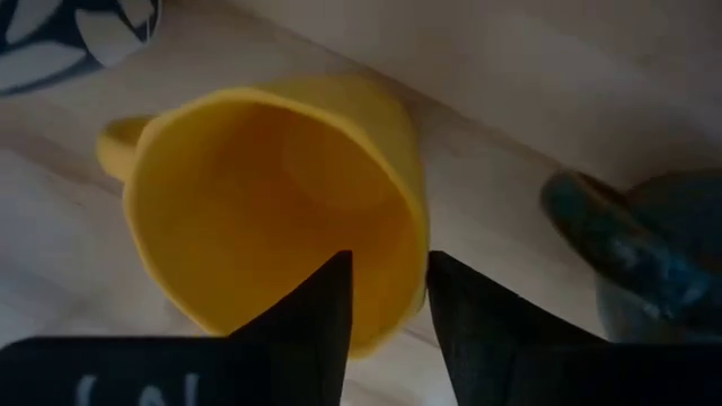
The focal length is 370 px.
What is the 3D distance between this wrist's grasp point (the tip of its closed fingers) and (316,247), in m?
0.065

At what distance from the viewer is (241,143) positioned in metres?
0.147

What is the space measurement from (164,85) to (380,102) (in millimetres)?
126

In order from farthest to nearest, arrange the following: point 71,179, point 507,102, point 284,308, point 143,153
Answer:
point 71,179 > point 507,102 > point 143,153 > point 284,308

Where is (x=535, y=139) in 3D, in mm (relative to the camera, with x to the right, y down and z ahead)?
(81, -31, 171)

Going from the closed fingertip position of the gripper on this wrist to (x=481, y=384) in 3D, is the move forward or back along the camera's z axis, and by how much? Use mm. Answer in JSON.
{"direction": "back", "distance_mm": 38}

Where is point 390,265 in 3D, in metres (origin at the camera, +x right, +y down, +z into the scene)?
(0.010, 0.023, 0.140)

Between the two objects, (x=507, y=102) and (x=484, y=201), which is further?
(x=484, y=201)

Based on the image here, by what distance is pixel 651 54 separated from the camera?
0.486 feet

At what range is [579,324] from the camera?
20.9cm

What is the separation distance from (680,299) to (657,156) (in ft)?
0.360

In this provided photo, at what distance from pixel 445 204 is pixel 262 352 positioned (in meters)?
0.167

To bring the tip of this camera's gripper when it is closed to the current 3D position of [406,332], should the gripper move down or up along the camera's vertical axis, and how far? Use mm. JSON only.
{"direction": "down", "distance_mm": 63}

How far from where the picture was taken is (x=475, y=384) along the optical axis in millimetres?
75

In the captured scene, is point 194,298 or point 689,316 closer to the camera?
point 689,316

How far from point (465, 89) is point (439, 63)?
1.7 cm

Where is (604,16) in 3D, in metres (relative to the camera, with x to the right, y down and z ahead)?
(0.097, -0.077, 0.146)

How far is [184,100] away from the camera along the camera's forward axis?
7.71 inches

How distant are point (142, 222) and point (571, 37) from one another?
17.6 centimetres

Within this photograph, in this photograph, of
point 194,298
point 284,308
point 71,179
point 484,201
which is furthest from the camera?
point 71,179

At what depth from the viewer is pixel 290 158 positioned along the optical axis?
0.183 m

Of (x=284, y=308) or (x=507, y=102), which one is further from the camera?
(x=507, y=102)

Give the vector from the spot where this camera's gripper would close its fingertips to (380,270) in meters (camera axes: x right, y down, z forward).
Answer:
(-0.003, 0.006, 0.033)

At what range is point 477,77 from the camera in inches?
6.46

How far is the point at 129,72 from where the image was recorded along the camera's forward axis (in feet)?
0.638

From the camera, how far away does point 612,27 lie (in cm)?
14.7

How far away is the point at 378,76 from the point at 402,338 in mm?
164
